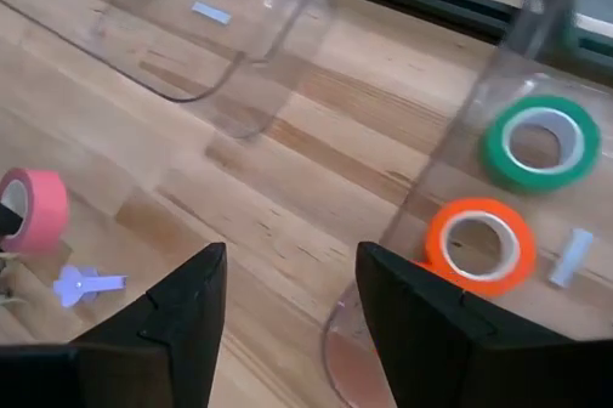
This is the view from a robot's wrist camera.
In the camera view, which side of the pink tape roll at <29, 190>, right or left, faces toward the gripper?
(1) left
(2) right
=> (2)
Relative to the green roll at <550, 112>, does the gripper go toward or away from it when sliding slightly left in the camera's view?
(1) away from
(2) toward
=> (1)
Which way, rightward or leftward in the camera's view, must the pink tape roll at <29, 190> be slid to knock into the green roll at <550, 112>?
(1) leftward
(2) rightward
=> (2)
